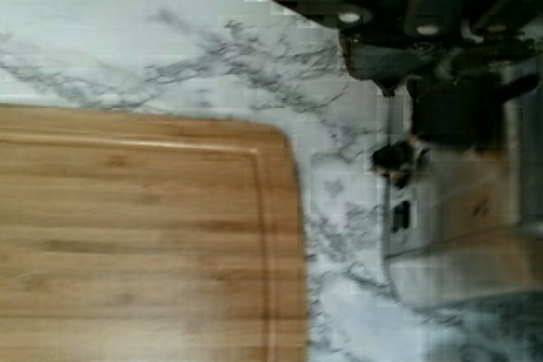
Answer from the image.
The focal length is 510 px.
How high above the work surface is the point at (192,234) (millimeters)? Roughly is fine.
approx. 19 millimetres
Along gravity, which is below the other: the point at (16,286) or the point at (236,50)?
the point at (236,50)
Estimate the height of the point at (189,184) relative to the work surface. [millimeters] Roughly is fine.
approx. 18 millimetres
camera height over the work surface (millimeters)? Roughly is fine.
approx. 334 millimetres
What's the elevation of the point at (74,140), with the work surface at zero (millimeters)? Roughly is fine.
approx. 19 millimetres
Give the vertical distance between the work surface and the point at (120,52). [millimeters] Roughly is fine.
approx. 0 millimetres
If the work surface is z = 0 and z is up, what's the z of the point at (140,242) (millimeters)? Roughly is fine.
approx. 19 millimetres
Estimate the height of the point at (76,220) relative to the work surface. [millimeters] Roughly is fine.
approx. 20 millimetres
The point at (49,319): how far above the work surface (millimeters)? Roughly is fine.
approx. 21 millimetres
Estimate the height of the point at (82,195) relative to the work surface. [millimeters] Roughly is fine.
approx. 19 millimetres
